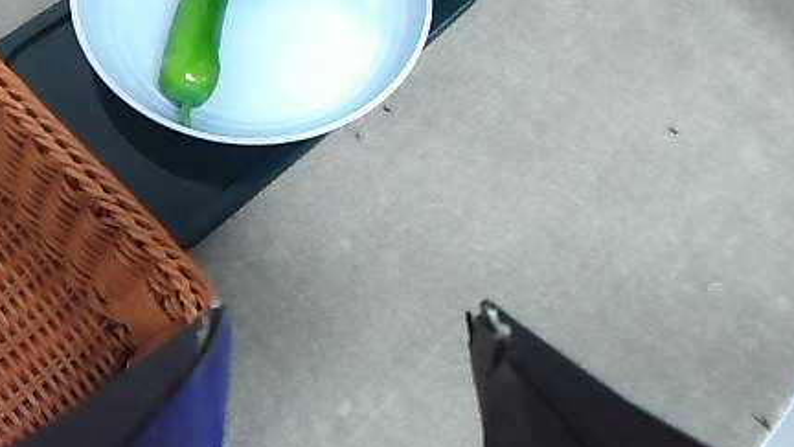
Forward distance along the approach axis, fingertips to the plate at pixel (322, 41)? 14.5 in more.
Tell me how far the end effector's fingertips are from the pepper at pixel (210, 2). roughly 13.8 in
Are the gripper and the plate at pixel (322, 41) aligned to within 2 in? Reply YES or NO. YES
